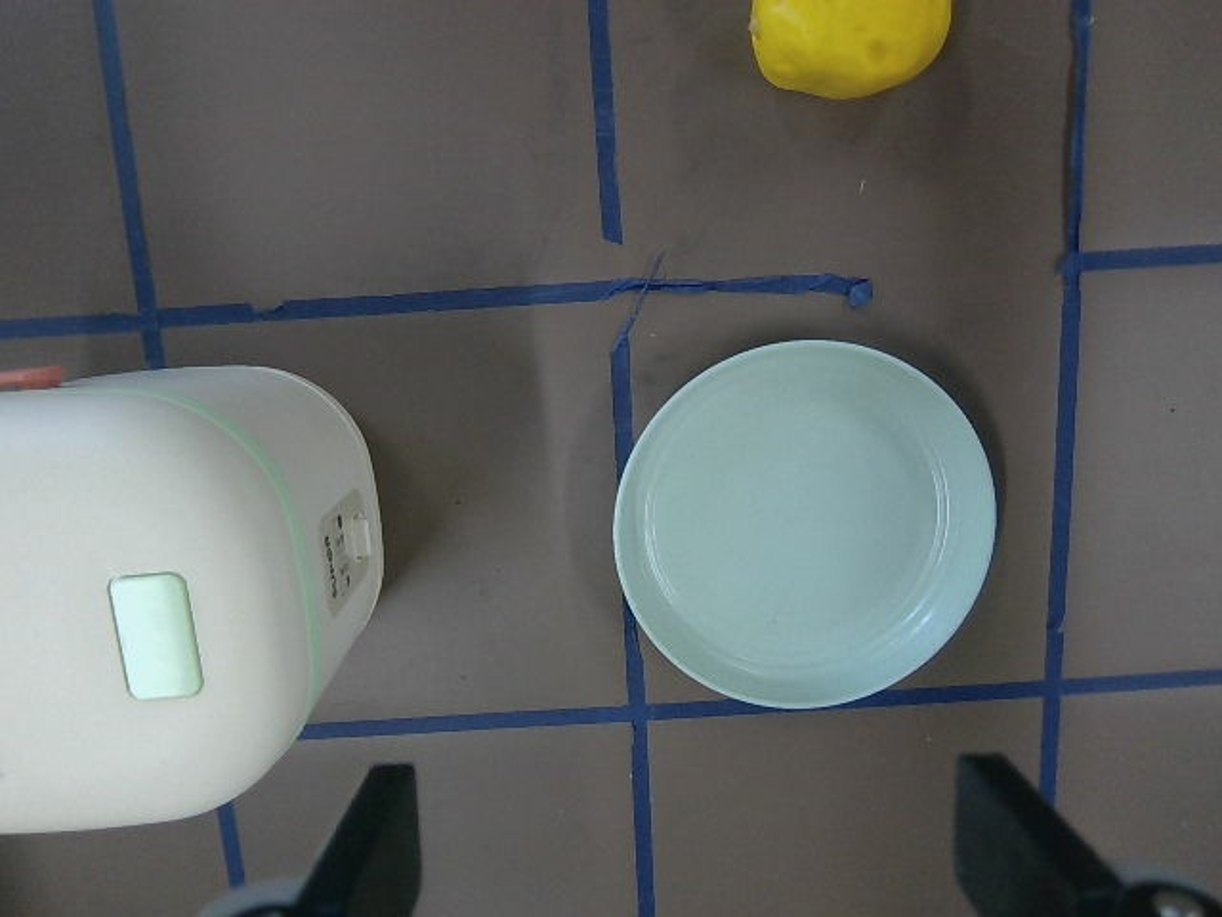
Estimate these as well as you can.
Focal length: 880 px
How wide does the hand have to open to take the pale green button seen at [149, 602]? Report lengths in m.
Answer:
My estimate is 0.026 m.
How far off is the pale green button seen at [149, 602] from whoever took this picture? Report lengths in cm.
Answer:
The pale green button seen at [149, 602] sits about 29.8 cm away.
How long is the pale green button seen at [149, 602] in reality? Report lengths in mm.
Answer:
Around 44 mm long.
